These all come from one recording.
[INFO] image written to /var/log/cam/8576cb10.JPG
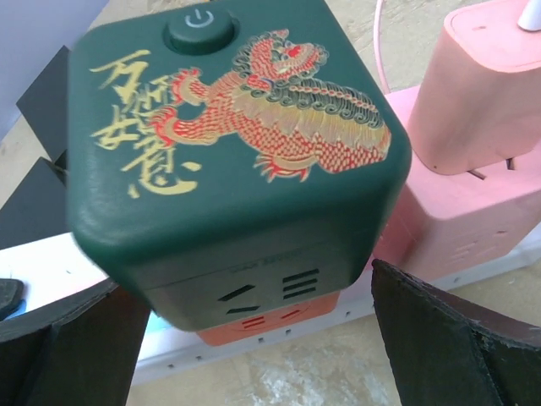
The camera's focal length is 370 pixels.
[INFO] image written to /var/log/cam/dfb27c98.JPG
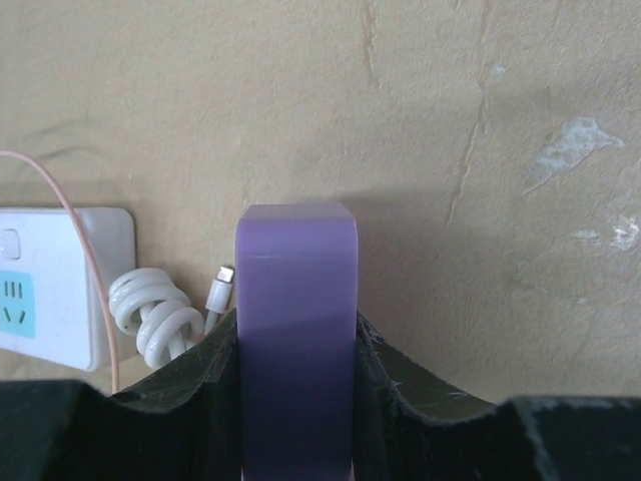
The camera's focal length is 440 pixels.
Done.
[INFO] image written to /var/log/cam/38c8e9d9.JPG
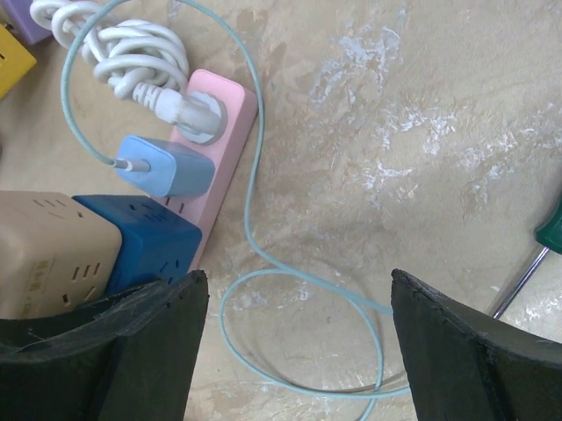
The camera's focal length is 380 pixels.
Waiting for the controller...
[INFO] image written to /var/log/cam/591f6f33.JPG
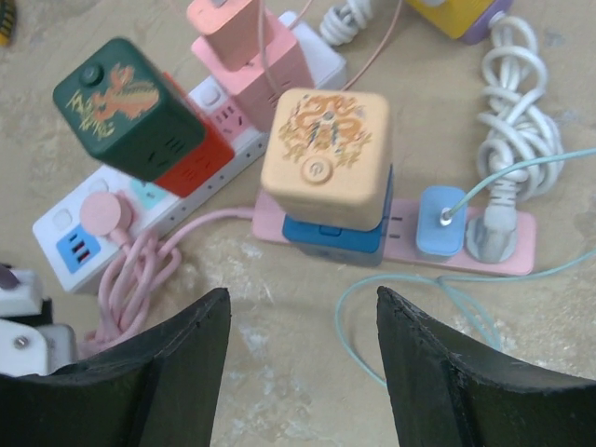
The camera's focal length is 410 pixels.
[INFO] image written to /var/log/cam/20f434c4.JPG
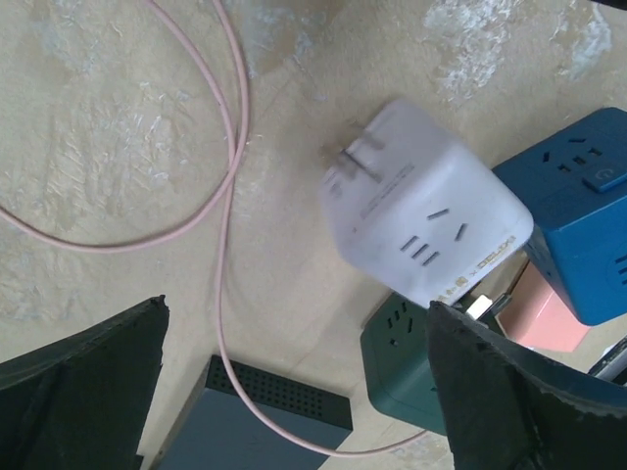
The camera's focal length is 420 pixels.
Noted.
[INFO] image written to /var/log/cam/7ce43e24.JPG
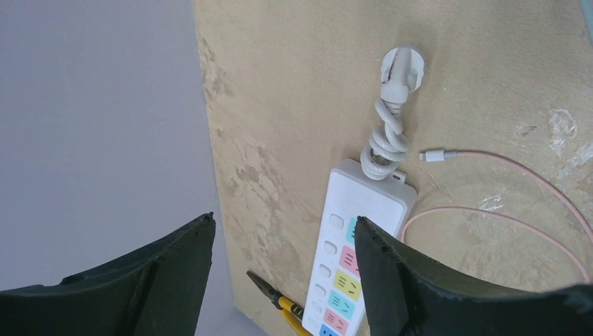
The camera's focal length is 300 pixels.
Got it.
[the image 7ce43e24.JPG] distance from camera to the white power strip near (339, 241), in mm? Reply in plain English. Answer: It's roughly 324 millimetres from the lens.
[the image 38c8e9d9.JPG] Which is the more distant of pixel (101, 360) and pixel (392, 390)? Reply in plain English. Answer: Looks like pixel (392, 390).
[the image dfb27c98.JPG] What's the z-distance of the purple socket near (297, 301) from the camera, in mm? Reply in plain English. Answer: Its depth is about 109 millimetres.
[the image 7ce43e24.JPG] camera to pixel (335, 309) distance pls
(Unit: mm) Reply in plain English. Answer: Roughly 386 millimetres.
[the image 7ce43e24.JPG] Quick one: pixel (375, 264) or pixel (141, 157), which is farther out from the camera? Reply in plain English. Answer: Pixel (141, 157) is further away.
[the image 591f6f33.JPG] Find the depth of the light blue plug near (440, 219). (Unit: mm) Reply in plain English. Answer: Maybe 229 millimetres.
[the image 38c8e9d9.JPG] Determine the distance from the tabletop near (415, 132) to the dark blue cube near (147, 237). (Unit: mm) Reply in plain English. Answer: Somewhere around 170 millimetres.
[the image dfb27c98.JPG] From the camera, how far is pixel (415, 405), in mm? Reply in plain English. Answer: Somewhere near 67 millimetres.
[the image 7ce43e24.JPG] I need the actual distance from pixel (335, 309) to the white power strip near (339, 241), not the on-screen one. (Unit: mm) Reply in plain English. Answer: Straight line: 120 millimetres.
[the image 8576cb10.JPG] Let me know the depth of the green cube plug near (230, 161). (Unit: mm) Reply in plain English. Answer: It's about 67 millimetres away.
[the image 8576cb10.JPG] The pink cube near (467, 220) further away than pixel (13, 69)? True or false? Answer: False.
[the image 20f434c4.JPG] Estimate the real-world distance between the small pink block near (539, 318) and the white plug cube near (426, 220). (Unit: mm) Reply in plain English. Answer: About 118 millimetres, straight-line.
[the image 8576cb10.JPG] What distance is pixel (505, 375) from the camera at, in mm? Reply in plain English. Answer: Its depth is about 65 millimetres.
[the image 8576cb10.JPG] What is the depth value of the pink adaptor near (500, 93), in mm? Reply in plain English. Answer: I'd say 97 millimetres.
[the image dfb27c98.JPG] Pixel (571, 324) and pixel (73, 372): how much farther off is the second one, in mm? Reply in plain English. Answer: 106 millimetres farther.
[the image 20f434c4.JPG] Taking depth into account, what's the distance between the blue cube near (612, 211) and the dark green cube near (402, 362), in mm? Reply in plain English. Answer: Best guess: 108 millimetres.
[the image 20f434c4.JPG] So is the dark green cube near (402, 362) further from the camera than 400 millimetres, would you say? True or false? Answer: False.
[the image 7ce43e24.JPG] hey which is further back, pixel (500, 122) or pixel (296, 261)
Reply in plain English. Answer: Pixel (296, 261) is the more distant one.
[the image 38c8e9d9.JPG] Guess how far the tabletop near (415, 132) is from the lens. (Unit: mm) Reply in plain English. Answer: The tabletop near (415, 132) sits about 232 millimetres away.
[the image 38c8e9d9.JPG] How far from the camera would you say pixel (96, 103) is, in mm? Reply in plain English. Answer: Maybe 331 millimetres.
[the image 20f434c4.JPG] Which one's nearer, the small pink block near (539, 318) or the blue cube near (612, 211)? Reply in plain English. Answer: Closer: the blue cube
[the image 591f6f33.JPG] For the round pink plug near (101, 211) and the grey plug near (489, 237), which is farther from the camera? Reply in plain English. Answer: The round pink plug is the more distant one.
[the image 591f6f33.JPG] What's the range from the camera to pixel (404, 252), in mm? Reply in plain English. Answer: Pixel (404, 252) sits about 305 millimetres away.
